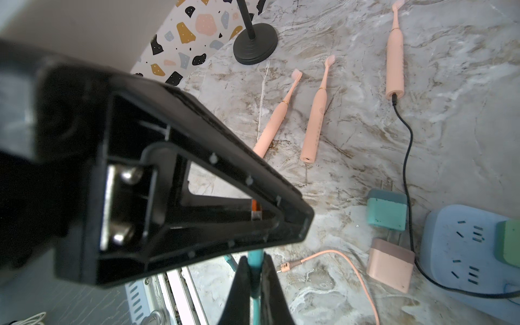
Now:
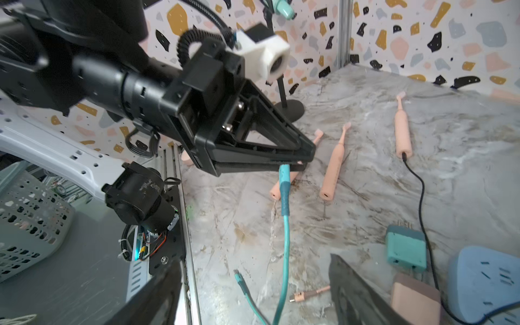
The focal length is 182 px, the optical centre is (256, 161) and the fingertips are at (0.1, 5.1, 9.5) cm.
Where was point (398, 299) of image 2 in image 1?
[375, 264]
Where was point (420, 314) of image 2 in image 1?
[393, 276]
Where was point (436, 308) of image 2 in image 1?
[409, 269]
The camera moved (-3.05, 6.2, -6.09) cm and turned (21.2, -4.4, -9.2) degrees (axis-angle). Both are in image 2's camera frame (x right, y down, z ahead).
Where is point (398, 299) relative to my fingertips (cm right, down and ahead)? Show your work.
Same point in image 1: (375, 264)
Lens distortion: small
Corrected for the turn = (375, 264) rotated by (-21.2, 4.4, 9.2) degrees = (419, 430)
Disparity in y = 430 - 299 = 131 px
Pixels from centre = 430 - 161 = 269 px
Depth = (focal length * move down - pixels from centre * move ahead) / disparity = (182 * 6.2 - 269 * (-6.09)) / 131 = (1128.4 - (-1638.21)) / 131 = 2766.61 / 131 = 21.1 cm
Right of the camera ≈ 16.5 cm
Down from the camera ≈ 14.9 cm
From the fingertips = (right, down, depth) - fingertips = (16.5, 14.9, 21.1) - (0.1, 5.1, 9.5) = (16.4, 9.8, 11.6) cm
If I closed now, would that point be between the fingertips? no
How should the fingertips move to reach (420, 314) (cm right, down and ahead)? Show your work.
Same point in image 1: (393, 276)
Lens distortion: small
Corrected for the turn = (393, 276) rotated by (-21.2, 4.4, 9.2) degrees = (453, 466)
Disparity in y = 466 - 314 = 152 px
Pixels from centre = 466 - 161 = 305 px
Depth = (focal length * move down - pixels from centre * move ahead) / disparity = (182 * 6.2 - 305 * (-6.09)) / 152 = (1128.4 - (-1857.45)) / 152 = 2985.85 / 152 = 19.6 cm
Right of the camera ≈ 17.7 cm
Down from the camera ≈ 15.3 cm
From the fingertips = (right, down, depth) - fingertips = (17.7, 15.3, 19.6) - (0.1, 5.1, 9.5) = (17.6, 10.2, 10.1) cm
If I closed now, would that point be between the fingertips? no
